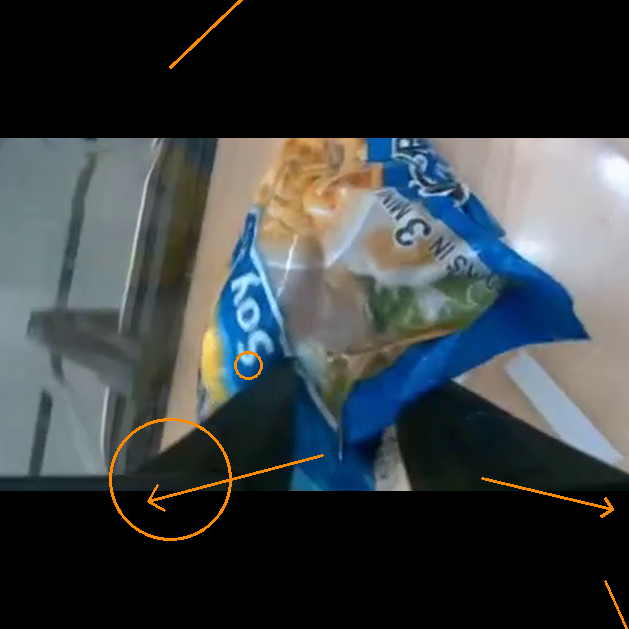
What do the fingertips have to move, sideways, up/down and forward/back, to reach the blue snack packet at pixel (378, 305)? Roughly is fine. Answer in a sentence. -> The hand-frame displacement from the fingertips to the blue snack packet at pixel (378, 305) is 0 centimeters right, 2 centimeters up and 1 centimeter back.
